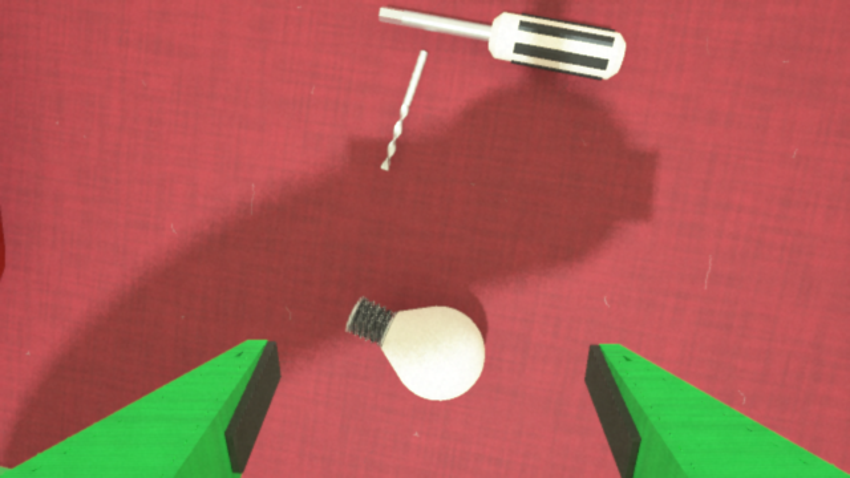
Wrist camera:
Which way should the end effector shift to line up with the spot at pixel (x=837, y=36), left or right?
right
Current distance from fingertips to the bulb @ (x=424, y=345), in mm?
roughly 89 millimetres
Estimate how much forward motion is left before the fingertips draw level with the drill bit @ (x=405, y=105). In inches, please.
roughly 5.4 inches
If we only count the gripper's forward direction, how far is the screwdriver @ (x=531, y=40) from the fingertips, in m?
roughly 0.124 metres
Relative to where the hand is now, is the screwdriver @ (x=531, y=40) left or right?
right
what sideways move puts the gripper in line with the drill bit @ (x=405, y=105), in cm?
1.2 centimetres left
